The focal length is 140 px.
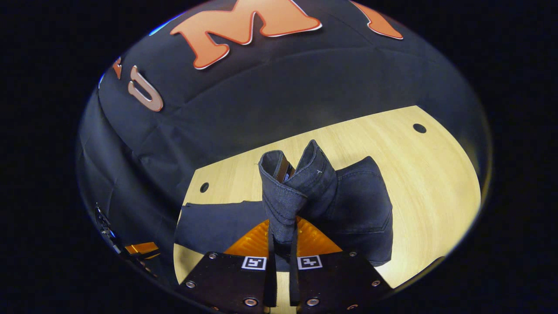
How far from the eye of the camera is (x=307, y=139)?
0.466 metres

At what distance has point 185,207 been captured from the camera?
1.550 feet

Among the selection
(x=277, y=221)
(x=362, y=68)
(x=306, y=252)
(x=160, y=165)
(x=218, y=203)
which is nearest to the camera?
(x=306, y=252)

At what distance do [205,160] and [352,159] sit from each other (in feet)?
2.106

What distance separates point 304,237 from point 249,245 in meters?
0.045

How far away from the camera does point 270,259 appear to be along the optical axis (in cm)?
7.0

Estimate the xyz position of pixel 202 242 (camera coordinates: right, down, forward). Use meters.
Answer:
(-0.246, 0.295, 0.321)

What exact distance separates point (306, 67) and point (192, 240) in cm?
70.1

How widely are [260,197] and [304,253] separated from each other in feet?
1.027

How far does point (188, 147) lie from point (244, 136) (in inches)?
12.32

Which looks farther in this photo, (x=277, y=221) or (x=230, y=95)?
(x=230, y=95)

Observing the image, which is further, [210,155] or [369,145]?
[210,155]

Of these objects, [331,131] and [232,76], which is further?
[331,131]

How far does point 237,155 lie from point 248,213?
0.322 metres

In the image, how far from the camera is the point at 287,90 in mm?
345

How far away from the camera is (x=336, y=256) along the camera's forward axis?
0.063 m

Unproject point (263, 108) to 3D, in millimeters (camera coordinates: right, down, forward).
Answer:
(-49, -180, 400)

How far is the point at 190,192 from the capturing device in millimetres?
559

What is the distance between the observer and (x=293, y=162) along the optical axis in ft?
1.376

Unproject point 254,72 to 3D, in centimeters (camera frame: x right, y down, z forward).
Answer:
(-6.6, -26.0, 29.2)

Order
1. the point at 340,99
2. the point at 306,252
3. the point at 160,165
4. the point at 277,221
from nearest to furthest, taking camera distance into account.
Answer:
the point at 306,252 < the point at 277,221 < the point at 340,99 < the point at 160,165

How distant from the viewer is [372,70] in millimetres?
259

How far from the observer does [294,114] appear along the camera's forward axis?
42.2 centimetres
